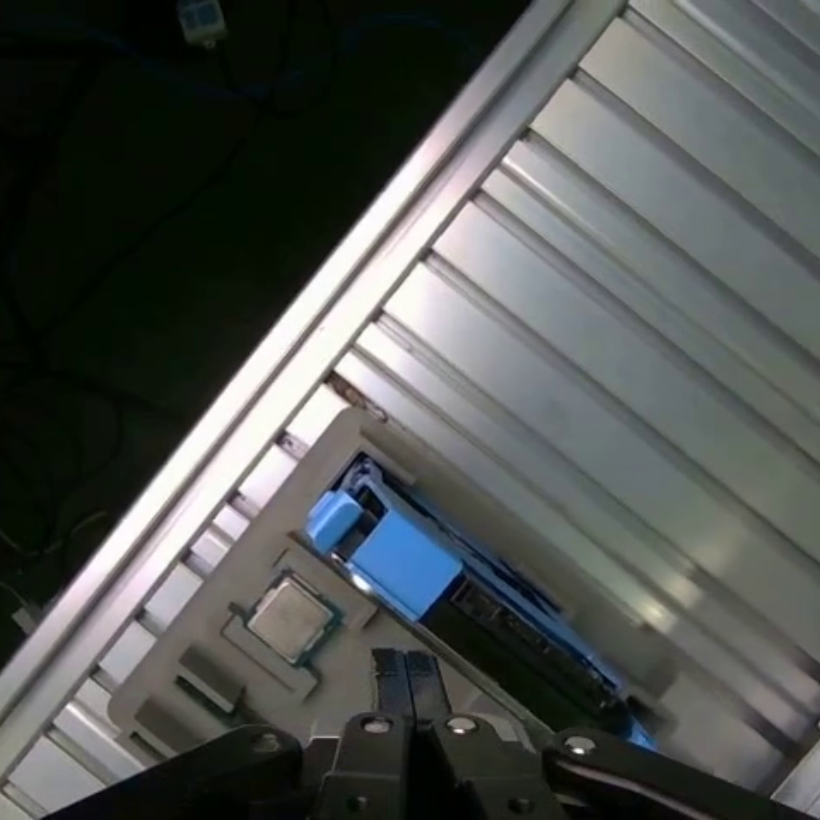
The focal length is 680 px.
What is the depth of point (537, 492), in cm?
34.9
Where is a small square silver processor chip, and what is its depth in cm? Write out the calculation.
Pixel: (287, 619)
Edges: (268, 645), (312, 592)
Size in pixels = sqrt((312 - 268)^2 + (645 - 592)^2) = 69 px
Physical size: about 3.4 cm
Distance = focal length * physical size / size in pixels = 680 * 3.4 / 69 = 33.5 cm
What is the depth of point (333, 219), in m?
1.172
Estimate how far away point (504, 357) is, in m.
0.347
